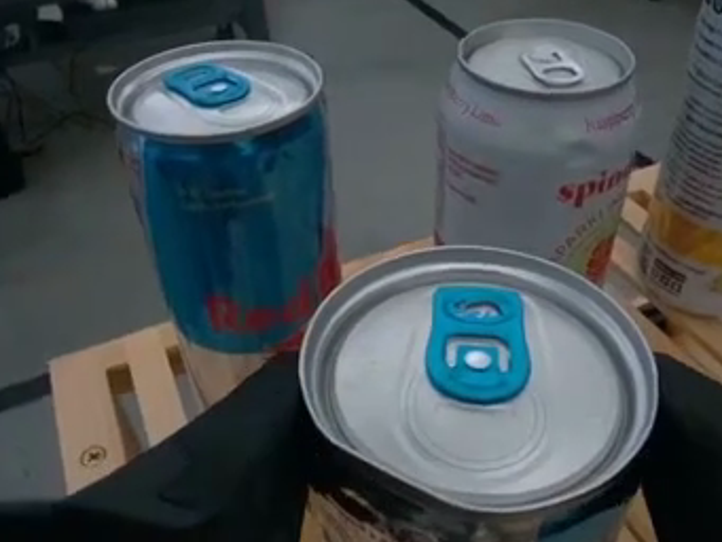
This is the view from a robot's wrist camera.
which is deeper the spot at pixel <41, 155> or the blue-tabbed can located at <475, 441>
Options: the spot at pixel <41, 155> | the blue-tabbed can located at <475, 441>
the spot at pixel <41, 155>

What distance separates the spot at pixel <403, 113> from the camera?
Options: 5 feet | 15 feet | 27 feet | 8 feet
8 feet

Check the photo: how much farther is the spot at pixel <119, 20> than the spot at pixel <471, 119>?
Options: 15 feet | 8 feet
8 feet

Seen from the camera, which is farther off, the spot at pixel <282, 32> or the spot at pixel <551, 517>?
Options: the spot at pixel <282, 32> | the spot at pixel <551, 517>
the spot at pixel <282, 32>

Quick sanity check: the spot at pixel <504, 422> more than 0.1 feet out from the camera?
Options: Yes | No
Yes

